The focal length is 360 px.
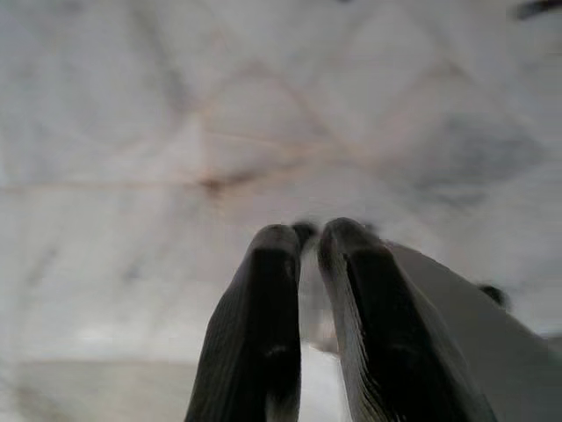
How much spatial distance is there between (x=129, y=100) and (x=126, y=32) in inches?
5.93

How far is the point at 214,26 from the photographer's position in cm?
71.3

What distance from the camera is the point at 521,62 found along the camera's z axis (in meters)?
0.74

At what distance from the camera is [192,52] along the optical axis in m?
0.71

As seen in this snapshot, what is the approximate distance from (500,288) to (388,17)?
0.57 meters

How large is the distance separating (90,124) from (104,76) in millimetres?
105

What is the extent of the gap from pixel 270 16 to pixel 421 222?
1.632ft

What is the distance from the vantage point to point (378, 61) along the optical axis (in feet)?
2.33

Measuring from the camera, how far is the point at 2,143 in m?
0.75

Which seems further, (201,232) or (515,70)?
(515,70)

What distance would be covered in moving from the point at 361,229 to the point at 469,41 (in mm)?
828

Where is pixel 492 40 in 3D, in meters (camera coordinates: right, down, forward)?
(0.433, -0.355, 0.740)

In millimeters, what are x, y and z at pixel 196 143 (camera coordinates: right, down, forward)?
(-163, -125, 661)

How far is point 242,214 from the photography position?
2.083 ft

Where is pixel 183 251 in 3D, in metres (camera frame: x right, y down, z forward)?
(-0.181, 0.072, 0.639)

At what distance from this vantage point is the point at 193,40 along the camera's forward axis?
71.4cm

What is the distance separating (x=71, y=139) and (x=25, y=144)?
10.2 centimetres

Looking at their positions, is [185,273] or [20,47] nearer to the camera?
[185,273]

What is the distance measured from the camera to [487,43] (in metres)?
0.74

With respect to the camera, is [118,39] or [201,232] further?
[118,39]

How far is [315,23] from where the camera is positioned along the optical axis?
0.71 metres
